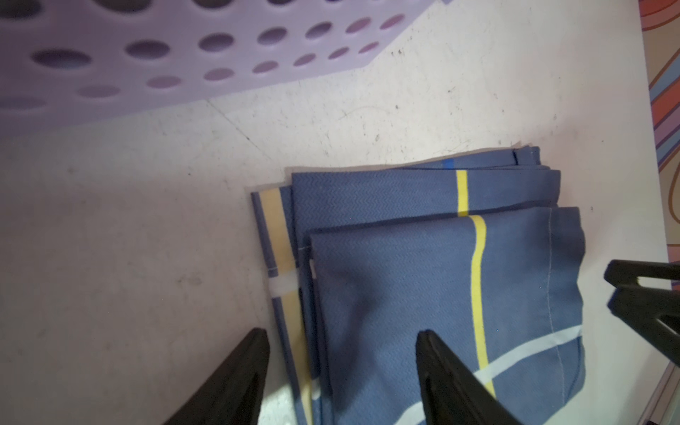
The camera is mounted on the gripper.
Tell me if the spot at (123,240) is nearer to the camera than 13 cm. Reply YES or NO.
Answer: YES
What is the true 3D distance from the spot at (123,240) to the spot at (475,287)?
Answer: around 17.0 cm
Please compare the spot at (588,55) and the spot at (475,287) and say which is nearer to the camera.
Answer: the spot at (475,287)
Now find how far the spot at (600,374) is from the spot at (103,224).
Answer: around 39.5 cm
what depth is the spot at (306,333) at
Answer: around 10.4 cm
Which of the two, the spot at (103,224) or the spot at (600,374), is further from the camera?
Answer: the spot at (600,374)
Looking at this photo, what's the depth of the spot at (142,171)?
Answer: around 8.1 cm
